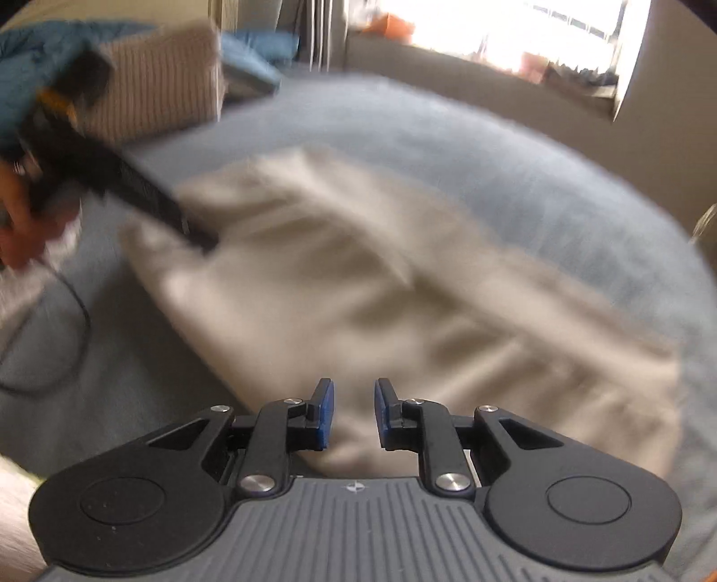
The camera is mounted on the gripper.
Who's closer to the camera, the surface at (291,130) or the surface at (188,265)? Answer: the surface at (188,265)
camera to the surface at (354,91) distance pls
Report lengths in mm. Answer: 726 mm
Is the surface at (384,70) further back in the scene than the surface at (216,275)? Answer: yes
